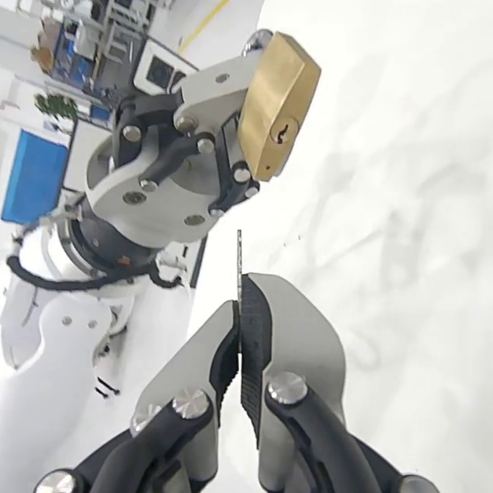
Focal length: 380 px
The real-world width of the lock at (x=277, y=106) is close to 1 inch.
